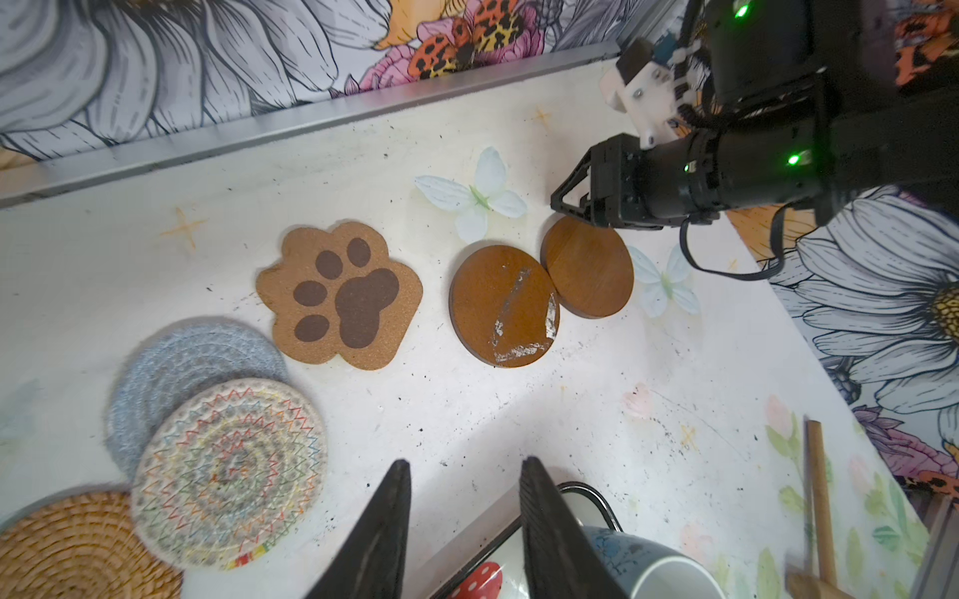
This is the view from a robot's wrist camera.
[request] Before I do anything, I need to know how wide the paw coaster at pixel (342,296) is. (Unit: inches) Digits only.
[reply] 4.5
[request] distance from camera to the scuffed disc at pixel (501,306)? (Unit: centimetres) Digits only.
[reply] 31.1
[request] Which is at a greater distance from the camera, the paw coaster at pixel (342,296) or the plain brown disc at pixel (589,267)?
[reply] plain brown disc
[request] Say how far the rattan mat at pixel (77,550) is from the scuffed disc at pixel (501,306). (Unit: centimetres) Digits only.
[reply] 30.9
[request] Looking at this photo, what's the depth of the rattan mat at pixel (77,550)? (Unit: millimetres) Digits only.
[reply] 194
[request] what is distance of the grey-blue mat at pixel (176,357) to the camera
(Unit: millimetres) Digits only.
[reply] 233
